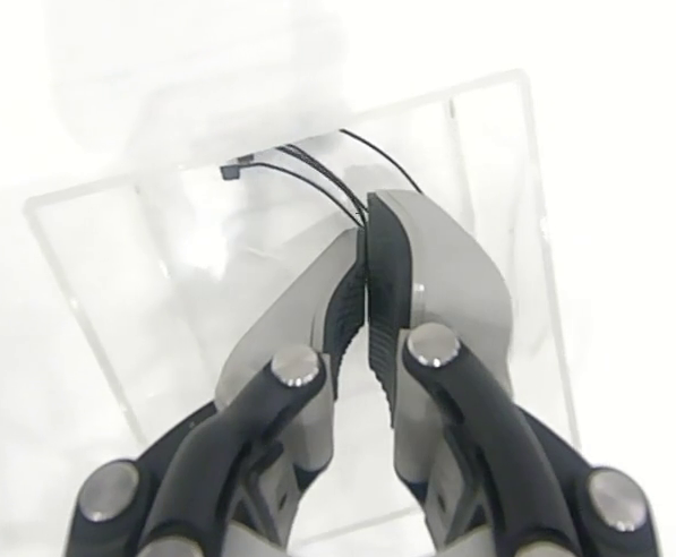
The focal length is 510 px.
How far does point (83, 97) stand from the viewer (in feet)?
0.396

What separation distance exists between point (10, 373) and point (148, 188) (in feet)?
0.220

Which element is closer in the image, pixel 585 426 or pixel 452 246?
pixel 452 246

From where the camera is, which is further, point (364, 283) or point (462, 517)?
point (364, 283)

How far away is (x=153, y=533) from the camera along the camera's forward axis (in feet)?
0.218

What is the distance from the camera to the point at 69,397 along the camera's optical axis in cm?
15.3

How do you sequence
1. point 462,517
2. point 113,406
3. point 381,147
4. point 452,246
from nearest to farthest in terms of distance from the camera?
point 462,517 → point 452,246 → point 381,147 → point 113,406

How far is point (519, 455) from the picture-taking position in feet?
0.230

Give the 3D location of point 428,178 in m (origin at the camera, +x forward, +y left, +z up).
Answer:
(0.134, -0.025, 0.028)

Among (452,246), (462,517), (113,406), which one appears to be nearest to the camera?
(462,517)

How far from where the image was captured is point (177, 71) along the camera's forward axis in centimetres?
12.0

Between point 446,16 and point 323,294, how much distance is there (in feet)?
0.248

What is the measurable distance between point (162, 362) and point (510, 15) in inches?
5.27

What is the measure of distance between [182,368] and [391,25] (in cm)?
11.1

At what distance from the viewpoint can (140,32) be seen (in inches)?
4.55

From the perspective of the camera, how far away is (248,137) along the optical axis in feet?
0.416

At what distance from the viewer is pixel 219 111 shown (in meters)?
0.124

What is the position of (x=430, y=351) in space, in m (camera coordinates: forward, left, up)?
(0.083, -0.015, -0.011)

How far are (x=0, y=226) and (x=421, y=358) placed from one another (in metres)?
0.115

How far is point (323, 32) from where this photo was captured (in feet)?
0.386

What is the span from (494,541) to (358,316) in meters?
0.063

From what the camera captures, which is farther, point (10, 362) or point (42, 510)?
point (42, 510)

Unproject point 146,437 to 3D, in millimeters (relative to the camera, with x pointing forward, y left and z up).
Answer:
(161, 57, -46)
